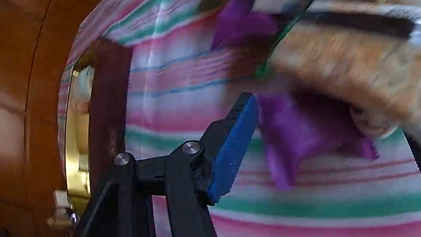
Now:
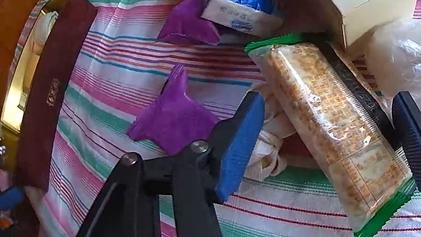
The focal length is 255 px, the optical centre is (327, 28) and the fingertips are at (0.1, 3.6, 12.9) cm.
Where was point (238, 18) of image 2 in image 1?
[290, 0]
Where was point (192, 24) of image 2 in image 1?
[245, 21]
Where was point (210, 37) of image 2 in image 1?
[267, 28]
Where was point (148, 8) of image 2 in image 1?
[185, 27]
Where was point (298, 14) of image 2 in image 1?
out of view
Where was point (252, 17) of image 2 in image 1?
out of view
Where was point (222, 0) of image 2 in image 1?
out of view
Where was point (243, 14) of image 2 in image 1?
out of view
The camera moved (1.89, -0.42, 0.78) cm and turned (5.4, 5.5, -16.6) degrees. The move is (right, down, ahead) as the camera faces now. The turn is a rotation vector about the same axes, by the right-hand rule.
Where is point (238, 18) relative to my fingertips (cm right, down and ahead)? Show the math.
Match in image 1: (290, 0)
Lens distortion: too large to triangulate
Depth by eye ≈ 14.8 cm
Right of the camera ≈ -5.4 cm
Down from the camera ≈ -0.6 cm
Offset = (right, down, depth) − fingertips = (-5.4, -0.6, 14.8) − (0.1, 3.6, 12.9) = (-5.5, -4.2, 1.9) cm
Between the fingers? no
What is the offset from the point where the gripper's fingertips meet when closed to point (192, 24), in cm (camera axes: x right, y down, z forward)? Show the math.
Match in image 1: (245, 21)
Lens distortion: too large to triangulate
Depth by eye ≈ 14.6 cm
Right of the camera ≈ -8.6 cm
Down from the camera ≈ -0.3 cm
Offset = (right, down, depth) − fingertips = (-8.6, -0.3, 14.6) − (0.1, 3.6, 12.9) = (-8.7, -3.9, 1.7) cm
Between the fingers? no
